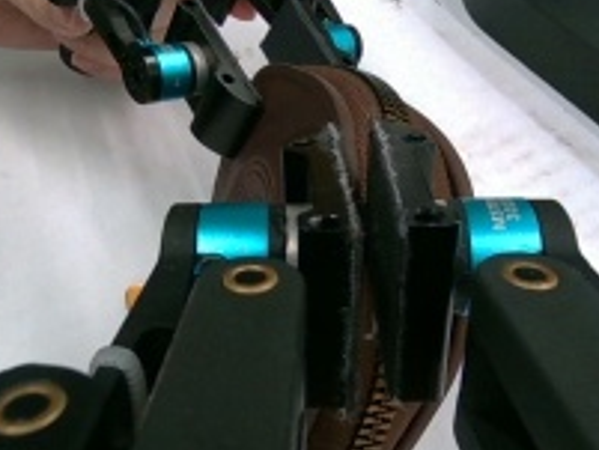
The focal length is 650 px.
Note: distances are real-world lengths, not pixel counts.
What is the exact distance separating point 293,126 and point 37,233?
130 millimetres

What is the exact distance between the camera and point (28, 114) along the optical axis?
0.934 ft

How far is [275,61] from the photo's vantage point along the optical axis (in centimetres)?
20.7

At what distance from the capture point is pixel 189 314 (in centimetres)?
6.8

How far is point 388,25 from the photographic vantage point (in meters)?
0.33

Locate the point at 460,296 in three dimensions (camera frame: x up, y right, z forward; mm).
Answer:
(-10, 22, 88)

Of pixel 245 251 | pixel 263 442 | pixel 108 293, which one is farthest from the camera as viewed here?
pixel 108 293

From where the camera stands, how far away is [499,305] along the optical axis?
7.1 centimetres

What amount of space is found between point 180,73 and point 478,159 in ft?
0.46

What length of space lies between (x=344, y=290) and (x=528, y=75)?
0.25m

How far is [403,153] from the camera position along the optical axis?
9.9 cm

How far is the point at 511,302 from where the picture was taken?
7.1 cm

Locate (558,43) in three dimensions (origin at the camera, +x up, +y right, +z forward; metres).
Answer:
(0.080, 0.114, 0.281)

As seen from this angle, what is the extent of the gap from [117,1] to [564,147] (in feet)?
0.61

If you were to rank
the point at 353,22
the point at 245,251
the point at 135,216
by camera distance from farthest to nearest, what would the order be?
the point at 353,22
the point at 135,216
the point at 245,251

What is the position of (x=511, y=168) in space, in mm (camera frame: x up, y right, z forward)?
(23, 85, 259)

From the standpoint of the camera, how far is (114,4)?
17.3cm

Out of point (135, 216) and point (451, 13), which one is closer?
point (135, 216)

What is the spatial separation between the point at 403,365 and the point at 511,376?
0.03 meters

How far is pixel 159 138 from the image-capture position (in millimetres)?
273

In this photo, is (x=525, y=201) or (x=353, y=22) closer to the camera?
(x=525, y=201)

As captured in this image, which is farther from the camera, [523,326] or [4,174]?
[4,174]

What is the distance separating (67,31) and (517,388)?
0.650ft
